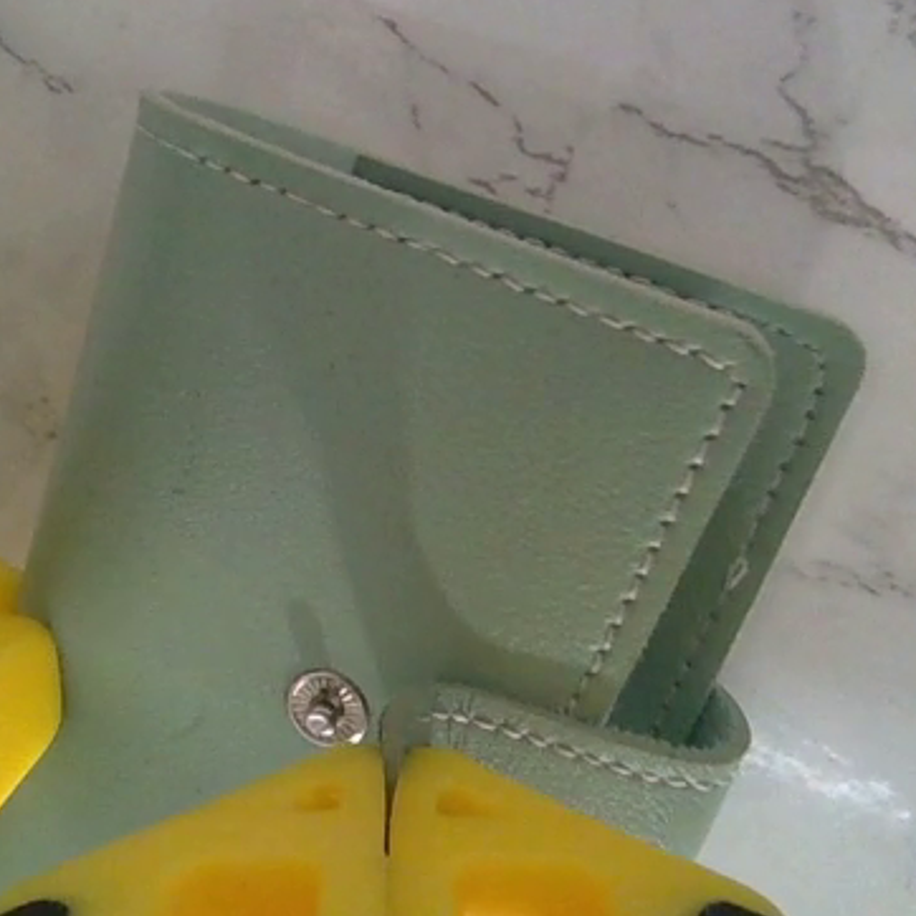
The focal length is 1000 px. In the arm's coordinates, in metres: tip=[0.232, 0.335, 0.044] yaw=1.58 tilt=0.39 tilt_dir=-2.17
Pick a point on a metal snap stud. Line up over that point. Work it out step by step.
Metal snap stud: pixel (327, 712)
Spot straight below the gripper: (408, 767)
Error right in the picture: about -0.009 m
Error up in the picture: about 0.003 m
Picture right, in the arm's axes = (cos(yaw), sin(yaw)) = (cos(1.58), sin(1.58)) = (-0.009, 1.000)
Picture up, in the arm's axes = (-sin(yaw), cos(yaw)) = (-1.000, -0.009)
Move = error right * picture right + error up * picture up = -0.009 * (-0.009, 1.000) + 0.003 * (-1.000, -0.009) = (-0.003, -0.009) m
Goal = tip + move = (0.232, 0.335) + (-0.003, -0.009) = (0.229, 0.326) m
Distance to move = sqrt((-0.003)^2 + (-0.009)^2) = 0.009 m
Lined up already (within 0.02 m)? 0.009 < 0.02, so yes
